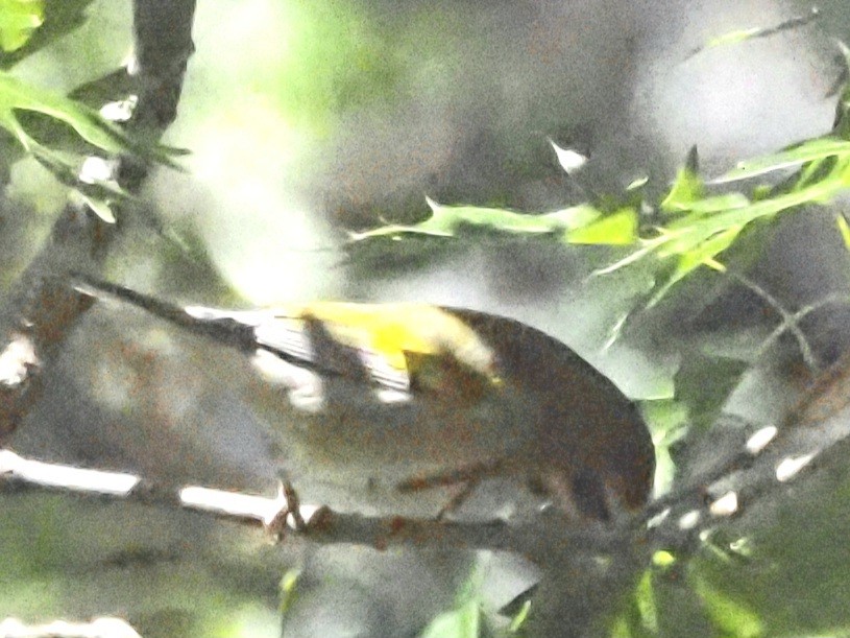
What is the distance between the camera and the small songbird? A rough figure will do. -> I'd say 27 centimetres.
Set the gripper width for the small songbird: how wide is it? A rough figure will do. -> Approximately 4 centimetres.
